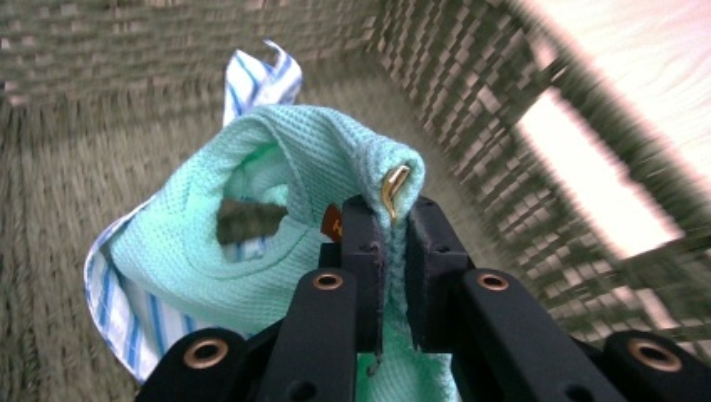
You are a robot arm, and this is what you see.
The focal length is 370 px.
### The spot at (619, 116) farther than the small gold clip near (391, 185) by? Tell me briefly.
Close to 4.0 cm.

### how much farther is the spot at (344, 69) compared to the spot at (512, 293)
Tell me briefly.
About 22.2 cm further away.

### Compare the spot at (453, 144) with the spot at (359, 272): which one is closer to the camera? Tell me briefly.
The spot at (359, 272) is nearer.

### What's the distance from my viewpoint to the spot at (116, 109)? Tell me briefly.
24.1 cm, roughly.

